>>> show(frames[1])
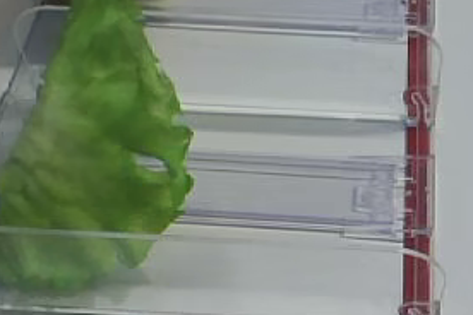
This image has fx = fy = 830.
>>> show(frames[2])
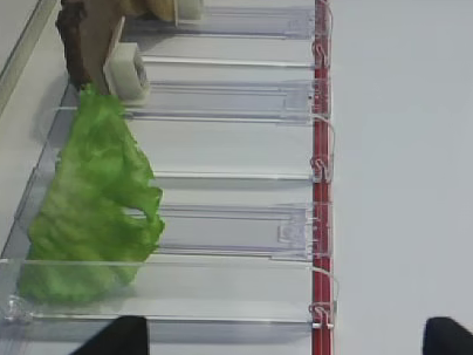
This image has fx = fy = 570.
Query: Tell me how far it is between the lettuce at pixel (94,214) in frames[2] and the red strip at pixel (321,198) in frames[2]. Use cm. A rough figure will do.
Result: 14
